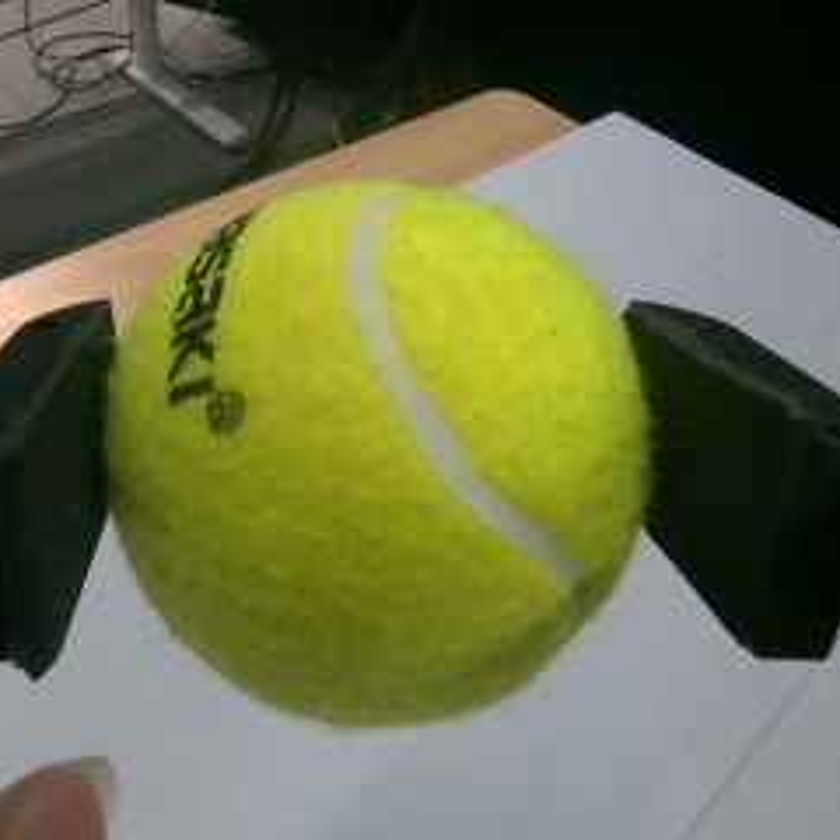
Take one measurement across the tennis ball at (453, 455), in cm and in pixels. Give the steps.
True size ≈ 5.6 cm
Opposite edges: (110, 455), (645, 455)
Apparent size = 645 - 110 = 535 px
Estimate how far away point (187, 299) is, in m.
0.075
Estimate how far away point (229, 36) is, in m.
2.256
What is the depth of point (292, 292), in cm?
6.8
